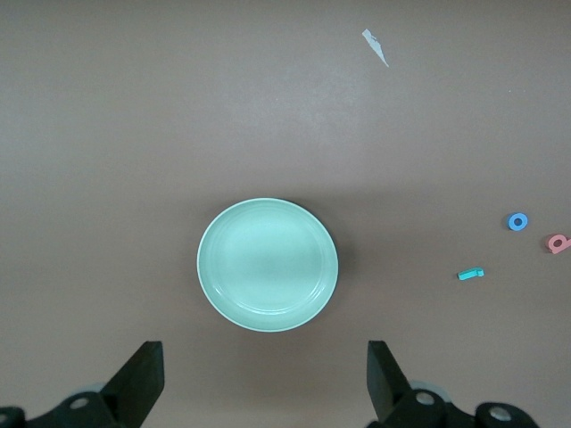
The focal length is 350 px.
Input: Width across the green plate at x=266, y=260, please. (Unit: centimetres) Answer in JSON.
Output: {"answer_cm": 19.8}
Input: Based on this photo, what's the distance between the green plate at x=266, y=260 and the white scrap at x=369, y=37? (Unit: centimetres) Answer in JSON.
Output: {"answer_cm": 33.1}
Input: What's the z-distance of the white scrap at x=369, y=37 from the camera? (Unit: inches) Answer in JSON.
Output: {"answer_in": 17.4}
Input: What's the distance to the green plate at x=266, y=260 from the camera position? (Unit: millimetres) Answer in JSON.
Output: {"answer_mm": 506}
